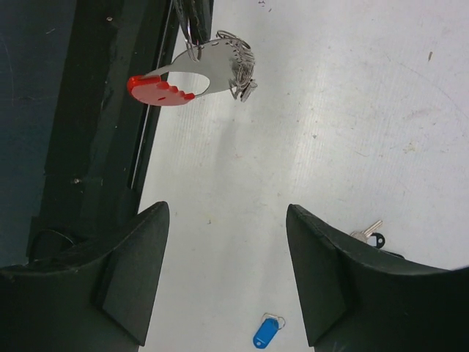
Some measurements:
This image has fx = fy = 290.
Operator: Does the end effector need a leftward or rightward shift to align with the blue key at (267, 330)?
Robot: Should be right.
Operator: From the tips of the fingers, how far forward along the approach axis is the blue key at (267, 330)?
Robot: 1.3cm or so.
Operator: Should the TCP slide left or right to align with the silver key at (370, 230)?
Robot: Right, I think.
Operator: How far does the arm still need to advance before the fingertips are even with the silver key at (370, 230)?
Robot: Close to 11.3cm.
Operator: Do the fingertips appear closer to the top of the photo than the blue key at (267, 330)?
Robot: Yes.
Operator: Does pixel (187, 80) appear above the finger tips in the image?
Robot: Yes.
